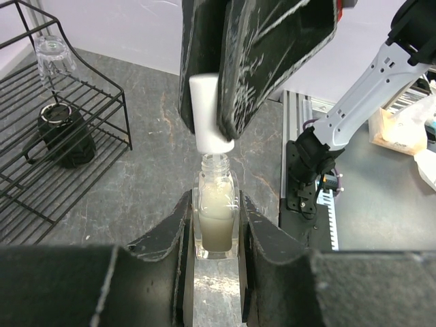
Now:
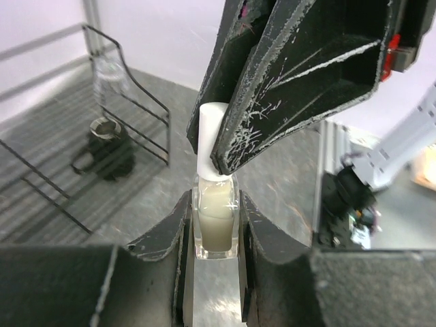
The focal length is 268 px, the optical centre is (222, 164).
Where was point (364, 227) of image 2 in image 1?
[329, 191]
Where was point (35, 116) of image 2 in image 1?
out of view
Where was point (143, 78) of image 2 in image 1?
[95, 60]
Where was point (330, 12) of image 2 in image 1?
moved
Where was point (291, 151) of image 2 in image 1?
[255, 123]
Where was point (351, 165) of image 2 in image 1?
[311, 127]
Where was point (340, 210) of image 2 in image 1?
[305, 176]
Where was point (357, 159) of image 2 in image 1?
[316, 122]
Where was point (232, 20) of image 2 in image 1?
moved
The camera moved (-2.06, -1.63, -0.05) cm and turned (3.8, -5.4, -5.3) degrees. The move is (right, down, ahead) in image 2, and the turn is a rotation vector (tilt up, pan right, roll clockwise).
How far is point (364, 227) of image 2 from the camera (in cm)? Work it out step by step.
Match in image 1: (329, 191)
Lens distortion: small
Without the rotation = (329, 191) rotated by (-3.8, 5.4, 5.3) degrees = (357, 222)
Shift in x = 357 - 364 = -7 px, too small to triangulate
Depth by eye ≈ 61.0 cm
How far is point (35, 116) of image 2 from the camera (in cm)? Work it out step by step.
Match in image 1: out of view, so can't triangulate
Depth by eye ≈ 62.1 cm
